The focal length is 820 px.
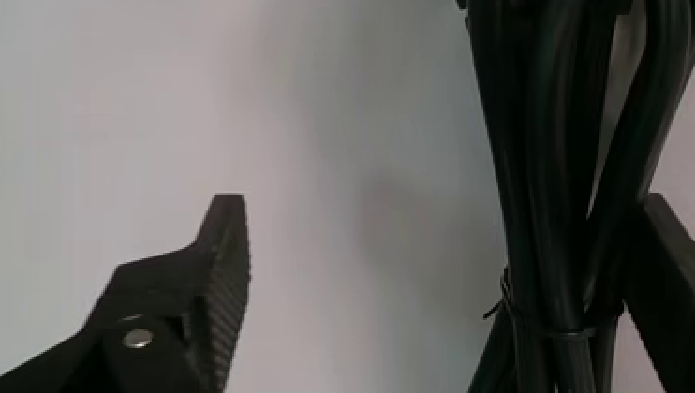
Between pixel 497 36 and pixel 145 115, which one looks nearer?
pixel 497 36

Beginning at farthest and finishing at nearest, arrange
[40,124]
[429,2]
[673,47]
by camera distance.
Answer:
1. [40,124]
2. [429,2]
3. [673,47]

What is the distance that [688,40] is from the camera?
5.14 inches

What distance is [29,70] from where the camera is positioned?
22.6 cm

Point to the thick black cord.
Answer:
(570, 107)

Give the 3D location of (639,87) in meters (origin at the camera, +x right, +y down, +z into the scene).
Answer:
(0.050, -0.019, 0.135)

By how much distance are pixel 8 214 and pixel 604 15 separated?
7.37 inches

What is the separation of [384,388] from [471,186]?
62 millimetres

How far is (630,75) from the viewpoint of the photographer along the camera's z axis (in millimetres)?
147

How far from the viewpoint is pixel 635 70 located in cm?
13.7

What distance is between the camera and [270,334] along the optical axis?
0.719 feet

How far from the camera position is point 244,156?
0.204 m

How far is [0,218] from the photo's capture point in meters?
0.251

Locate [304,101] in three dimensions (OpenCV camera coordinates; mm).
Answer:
(-10, -22, 191)

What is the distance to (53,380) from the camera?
110mm

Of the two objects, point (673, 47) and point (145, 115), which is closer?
point (673, 47)

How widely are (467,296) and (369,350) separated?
3.2 centimetres
